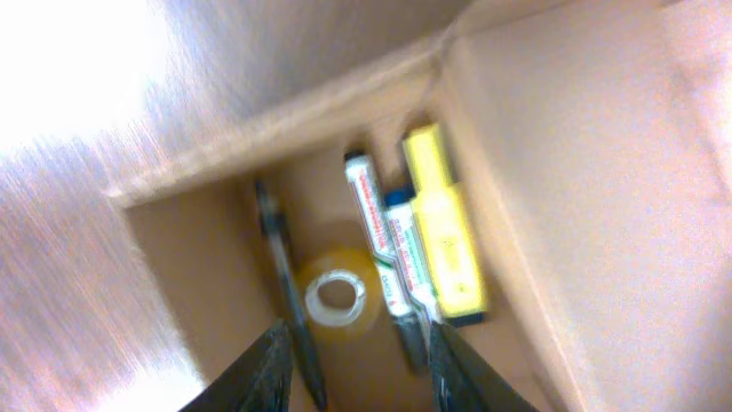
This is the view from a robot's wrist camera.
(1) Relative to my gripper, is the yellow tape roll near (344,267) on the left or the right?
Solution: Left for the yellow tape roll near (344,267).
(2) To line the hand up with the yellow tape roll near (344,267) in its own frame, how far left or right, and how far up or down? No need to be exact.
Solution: Shift 1 centimeter left and 6 centimeters down.
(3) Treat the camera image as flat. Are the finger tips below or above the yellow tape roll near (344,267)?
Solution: In the camera image, the finger tips are below the yellow tape roll near (344,267).
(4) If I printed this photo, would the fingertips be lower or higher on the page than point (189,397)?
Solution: In the photo, the fingertips appear higher than point (189,397).
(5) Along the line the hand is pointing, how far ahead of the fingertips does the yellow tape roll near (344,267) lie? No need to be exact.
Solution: Roughly 12 centimeters.
